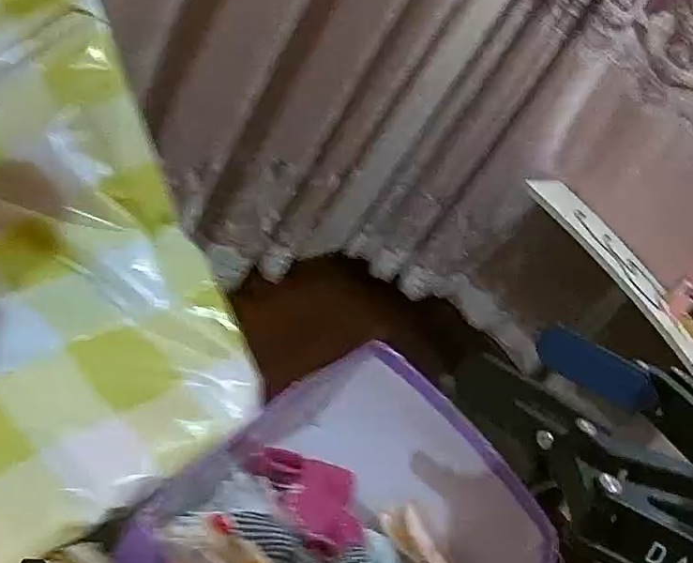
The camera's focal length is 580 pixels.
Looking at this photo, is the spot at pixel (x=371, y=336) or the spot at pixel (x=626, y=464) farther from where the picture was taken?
the spot at pixel (x=371, y=336)
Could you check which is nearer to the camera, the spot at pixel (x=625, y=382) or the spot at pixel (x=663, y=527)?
the spot at pixel (x=663, y=527)
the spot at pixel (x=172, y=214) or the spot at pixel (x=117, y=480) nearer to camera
the spot at pixel (x=117, y=480)
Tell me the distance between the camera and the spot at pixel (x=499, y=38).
~1.553 m
